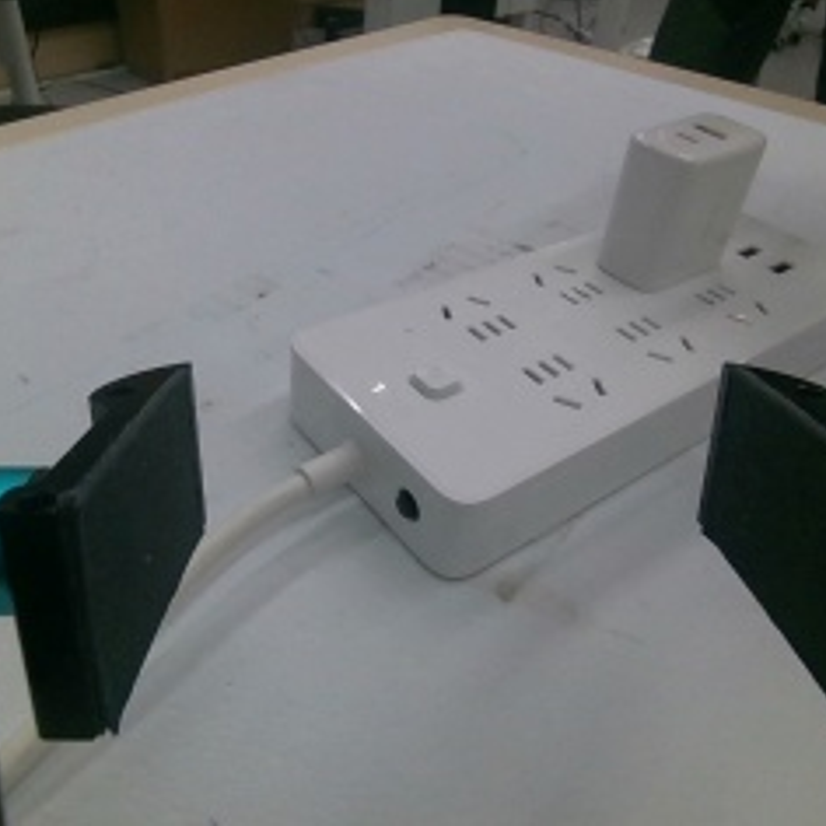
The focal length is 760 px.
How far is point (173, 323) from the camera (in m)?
0.288
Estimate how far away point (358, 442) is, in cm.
21.2
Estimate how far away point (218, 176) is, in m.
0.394
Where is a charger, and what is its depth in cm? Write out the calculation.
Position in the image: (677, 197)
Edge pixels: (641, 287), (709, 115)
Apparent size = √((709 - 641)² + (287 - 115)²) = 185 px
Real size ≈ 6.2 cm
Depth = focal length × real size / apparent size = 760 × 6.2 / 185 = 25.5 cm
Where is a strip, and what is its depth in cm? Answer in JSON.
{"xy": [572, 383], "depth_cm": 22.4}
